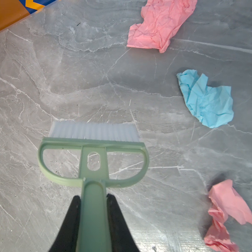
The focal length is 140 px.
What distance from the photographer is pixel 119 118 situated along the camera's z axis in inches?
10.47

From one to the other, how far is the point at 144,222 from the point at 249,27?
0.325 meters

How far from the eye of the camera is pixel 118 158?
10.09 inches

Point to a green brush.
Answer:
(94, 143)

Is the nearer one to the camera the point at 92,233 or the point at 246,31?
the point at 92,233

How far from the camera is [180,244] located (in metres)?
0.231

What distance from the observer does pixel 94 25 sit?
0.302 meters

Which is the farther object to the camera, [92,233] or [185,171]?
[185,171]

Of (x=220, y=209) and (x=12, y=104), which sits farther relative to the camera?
(x=12, y=104)

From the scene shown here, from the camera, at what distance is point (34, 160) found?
0.276 metres

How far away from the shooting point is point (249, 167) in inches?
9.28

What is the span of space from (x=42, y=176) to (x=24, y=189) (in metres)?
0.053

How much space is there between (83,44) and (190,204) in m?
0.340

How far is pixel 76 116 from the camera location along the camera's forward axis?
0.909ft

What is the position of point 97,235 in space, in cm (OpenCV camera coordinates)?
(-1.3, 4.6, 6.3)

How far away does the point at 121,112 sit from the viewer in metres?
0.267

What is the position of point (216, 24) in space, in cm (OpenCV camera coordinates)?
(14.4, -15.7, 26.8)

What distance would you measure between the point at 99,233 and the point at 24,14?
1.797 ft
